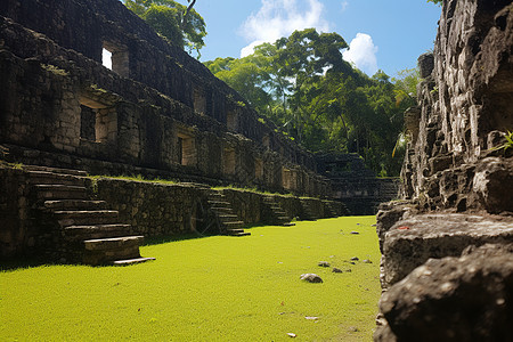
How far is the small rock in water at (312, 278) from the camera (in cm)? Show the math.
Endpoints: (299, 278), (323, 281)
Physical span ~ 29.0 cm
Span in pixels = sqrt((323 - 299)**2 + (281 - 278)**2) = 24 px
Focal length ~ 340 px
Depth = focal length * physical span / span in pixels = 340 * 29.0 / 24 = 410.8 cm
